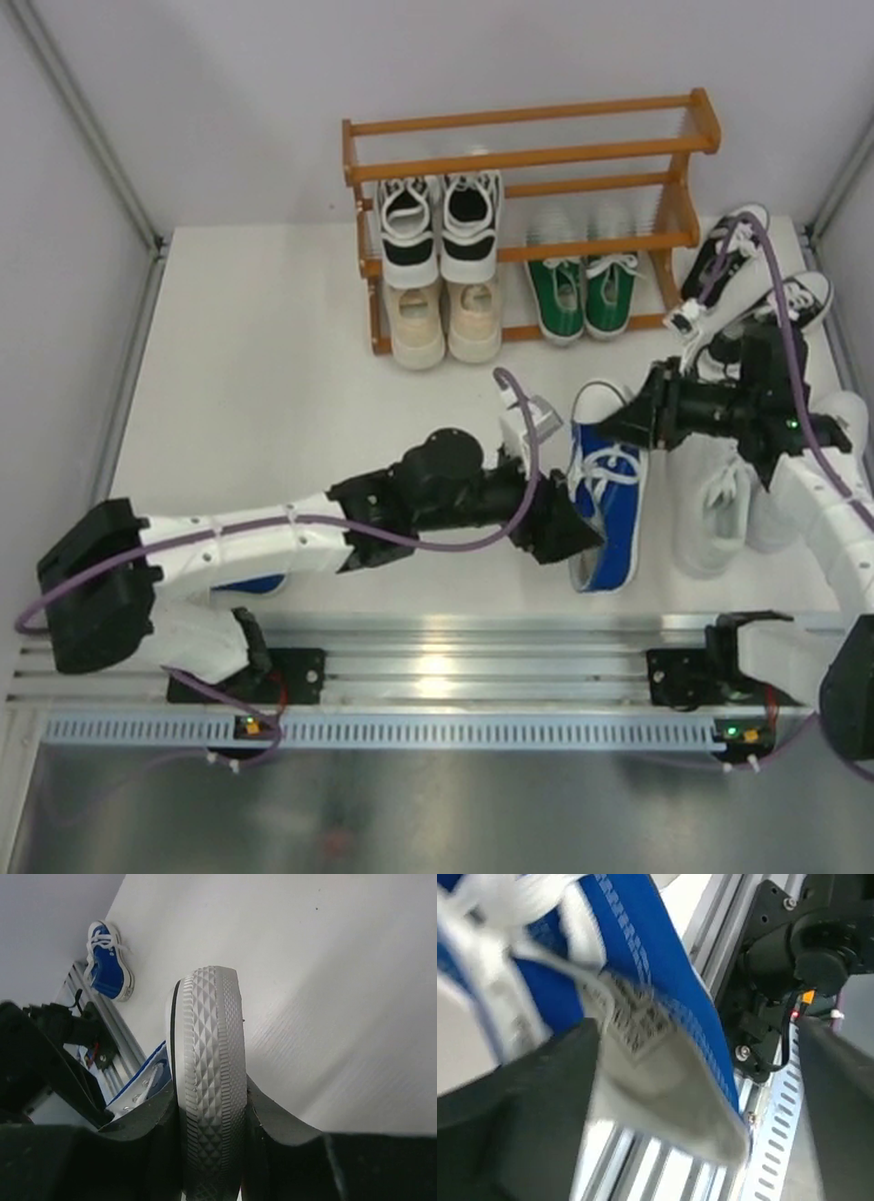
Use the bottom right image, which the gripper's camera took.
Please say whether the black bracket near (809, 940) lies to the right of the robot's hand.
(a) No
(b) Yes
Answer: (b)
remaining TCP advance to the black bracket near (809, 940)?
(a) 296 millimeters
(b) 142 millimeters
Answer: (b)
